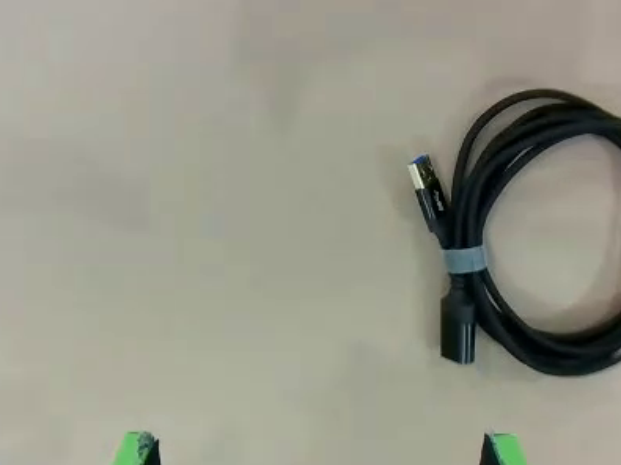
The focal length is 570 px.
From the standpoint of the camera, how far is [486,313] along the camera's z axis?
25.0cm

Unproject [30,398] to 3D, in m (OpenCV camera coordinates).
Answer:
(-0.154, 0.087, 0.273)

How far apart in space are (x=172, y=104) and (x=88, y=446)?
0.19m

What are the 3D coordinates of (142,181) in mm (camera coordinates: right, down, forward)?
(-78, -25, 257)

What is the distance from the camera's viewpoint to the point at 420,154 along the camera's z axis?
257 mm

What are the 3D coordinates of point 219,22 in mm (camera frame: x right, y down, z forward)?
(-41, -98, 247)

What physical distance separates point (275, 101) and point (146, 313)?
11.9 cm

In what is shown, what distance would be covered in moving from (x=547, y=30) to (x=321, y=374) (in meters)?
0.20

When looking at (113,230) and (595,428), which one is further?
(595,428)

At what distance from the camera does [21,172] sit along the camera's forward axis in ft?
0.84

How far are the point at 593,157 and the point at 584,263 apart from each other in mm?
54

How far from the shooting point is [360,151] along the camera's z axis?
0.26m

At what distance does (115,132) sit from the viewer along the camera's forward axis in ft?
0.83

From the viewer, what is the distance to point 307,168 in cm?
25.8

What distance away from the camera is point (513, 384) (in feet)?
0.91

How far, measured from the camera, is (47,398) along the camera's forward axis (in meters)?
0.27

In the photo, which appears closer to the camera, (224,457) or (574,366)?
(574,366)

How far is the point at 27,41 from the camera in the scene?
9.65 inches

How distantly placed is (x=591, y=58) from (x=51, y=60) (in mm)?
264

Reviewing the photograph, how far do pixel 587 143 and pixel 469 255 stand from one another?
3.46 inches

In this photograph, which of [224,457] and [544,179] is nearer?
[544,179]
